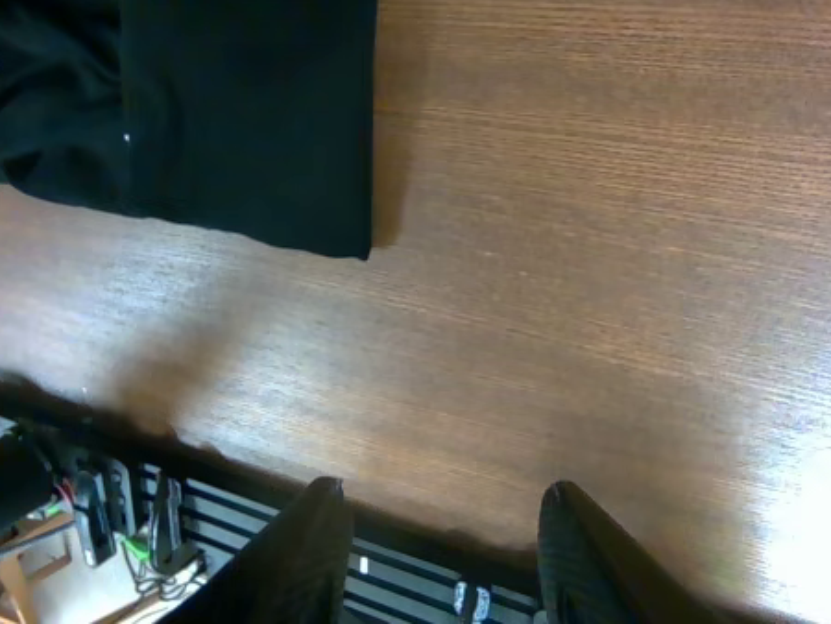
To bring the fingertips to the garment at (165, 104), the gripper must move 14.8 cm to the left, 3.0 cm up and 25.4 cm forward.
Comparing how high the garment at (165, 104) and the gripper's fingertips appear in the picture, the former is higher.
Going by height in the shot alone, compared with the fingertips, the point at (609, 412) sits higher.
